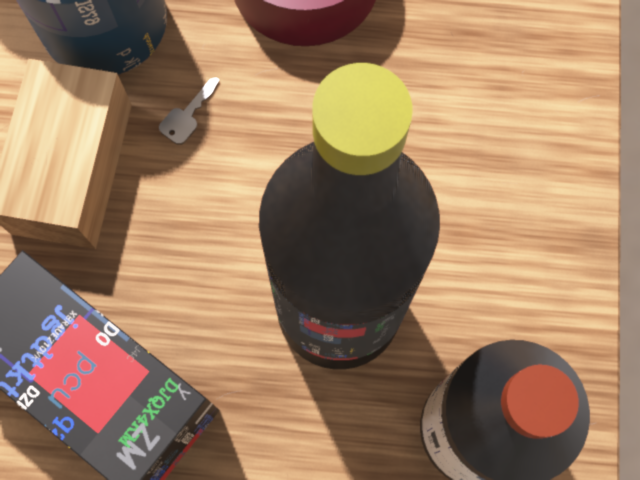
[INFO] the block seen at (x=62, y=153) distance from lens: 54.4 cm.
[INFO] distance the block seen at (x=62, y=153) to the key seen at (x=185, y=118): 8.8 cm.
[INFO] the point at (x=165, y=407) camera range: 48.4 cm.
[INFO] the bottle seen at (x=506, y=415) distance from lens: 39.6 cm.
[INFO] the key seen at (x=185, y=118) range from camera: 59.7 cm.
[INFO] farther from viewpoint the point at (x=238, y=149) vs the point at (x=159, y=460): The point at (x=238, y=149).
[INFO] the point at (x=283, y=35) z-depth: 60.4 cm.
